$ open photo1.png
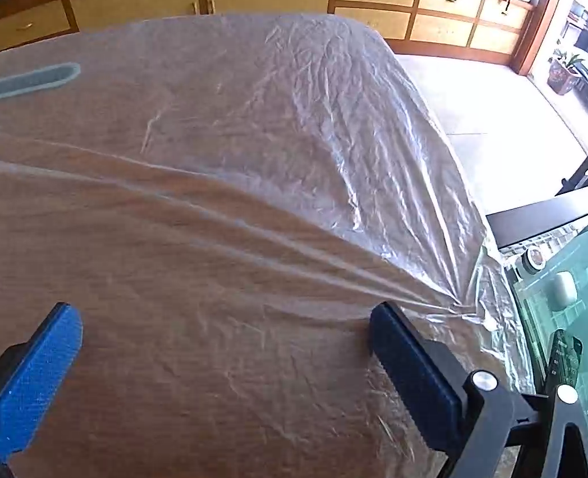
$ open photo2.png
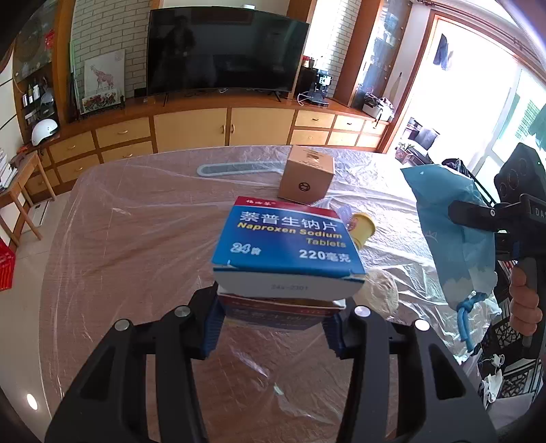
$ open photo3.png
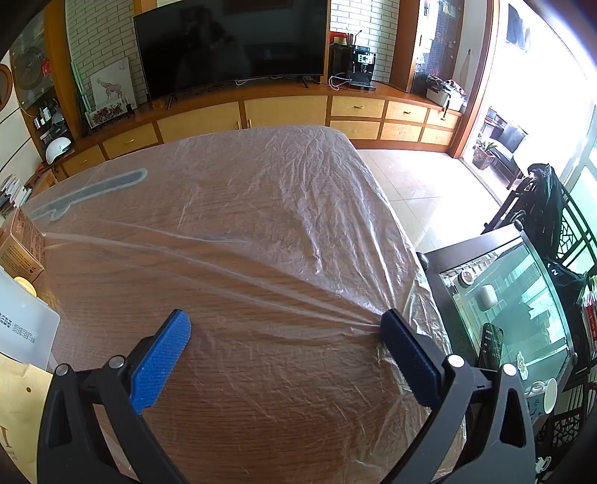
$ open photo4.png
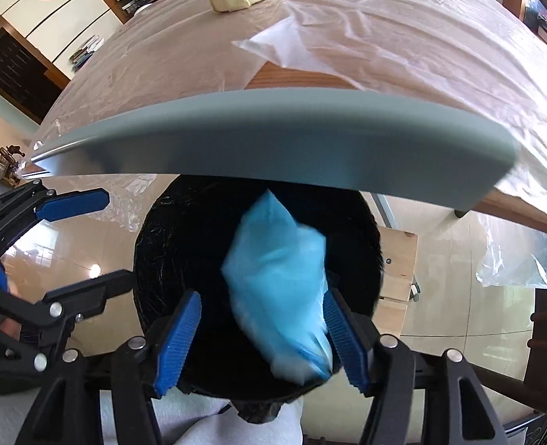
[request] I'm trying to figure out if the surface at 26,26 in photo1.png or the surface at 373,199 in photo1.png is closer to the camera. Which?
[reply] the surface at 373,199 in photo1.png
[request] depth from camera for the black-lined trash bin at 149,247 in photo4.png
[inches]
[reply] 8.7 inches
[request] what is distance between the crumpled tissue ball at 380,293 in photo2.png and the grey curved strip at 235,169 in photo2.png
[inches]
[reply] 9.5 inches
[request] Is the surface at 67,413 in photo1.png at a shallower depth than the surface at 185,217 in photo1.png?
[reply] yes
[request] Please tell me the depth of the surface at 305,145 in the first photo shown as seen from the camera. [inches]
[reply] 6.4 inches
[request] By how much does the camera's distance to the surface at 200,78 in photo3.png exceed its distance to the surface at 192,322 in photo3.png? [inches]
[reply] 41.2 inches
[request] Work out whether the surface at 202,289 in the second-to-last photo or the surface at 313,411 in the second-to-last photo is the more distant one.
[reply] the surface at 202,289 in the second-to-last photo
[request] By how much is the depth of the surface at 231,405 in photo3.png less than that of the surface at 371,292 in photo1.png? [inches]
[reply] 1.6 inches
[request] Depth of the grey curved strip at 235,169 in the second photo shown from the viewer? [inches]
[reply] 11.4 inches
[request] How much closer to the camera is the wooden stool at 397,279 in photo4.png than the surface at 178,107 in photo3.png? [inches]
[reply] 29.5 inches
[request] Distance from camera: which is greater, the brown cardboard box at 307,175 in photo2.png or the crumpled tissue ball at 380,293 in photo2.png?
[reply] the brown cardboard box
